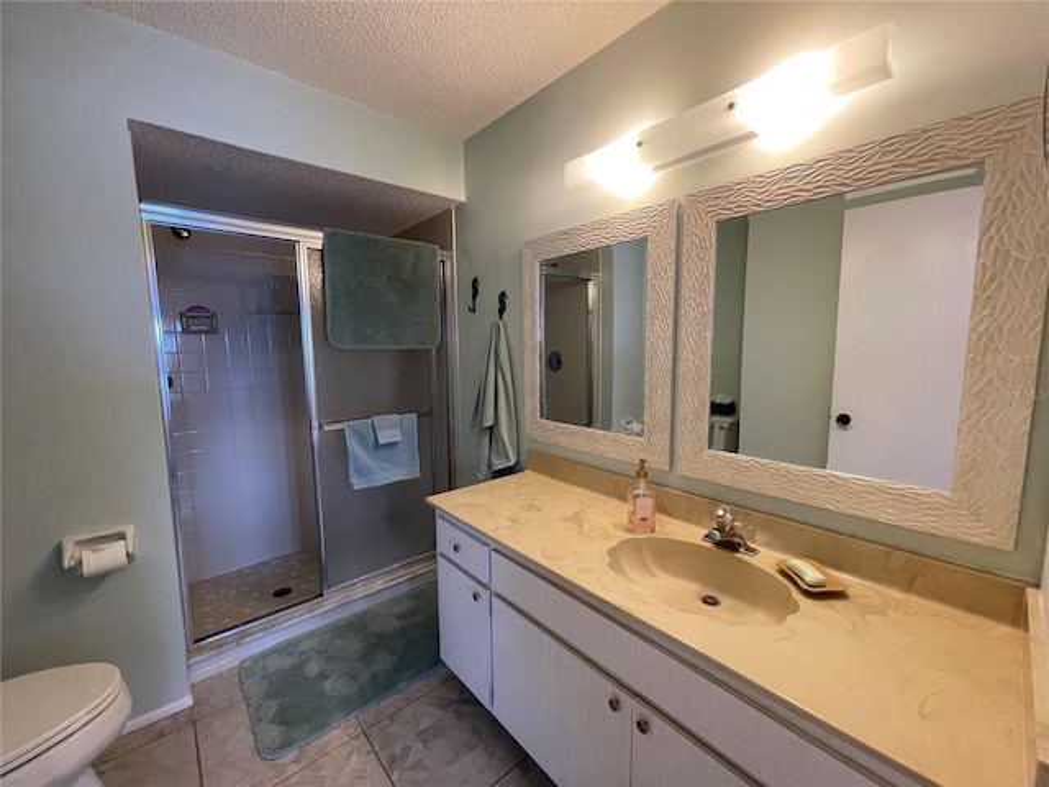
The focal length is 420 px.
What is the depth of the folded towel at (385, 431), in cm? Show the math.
Endpoints: (385, 414), (389, 444)
Real span ≈ 16.0 cm
Span in pixels = √((389 − 385)² + (444 − 414)²) = 30 px
Distance = focal length × real span ÷ span in pixels = 420 × 16.0 ÷ 30 = 224.0 cm
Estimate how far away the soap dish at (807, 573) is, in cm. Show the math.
Endpoints: (777, 560), (844, 594)
Real span ≈ 17.3 cm
Span in pixels = √((844 − 777)² + (594 − 560)²) = 75 px
Distance = focal length × real span ÷ span in pixels = 420 × 17.3 ÷ 75 = 96.9 cm
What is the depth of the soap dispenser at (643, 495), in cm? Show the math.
Endpoints: (641, 457), (641, 534)
Real span ≈ 23.6 cm
Span in pixels = 534 − 457 = 77 px
Distance = focal length × real span ÷ span in pixels = 420 × 23.6 ÷ 77 = 128.7 cm
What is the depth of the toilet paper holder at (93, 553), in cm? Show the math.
Endpoints: (60, 560), (134, 545)
Real span ≈ 24.7 cm
Span in pixels = √((134 − 60)² + (560 − 545)²) = 76 px
Distance = focal length × real span ÷ span in pixels = 420 × 24.7 ÷ 76 = 136.5 cm
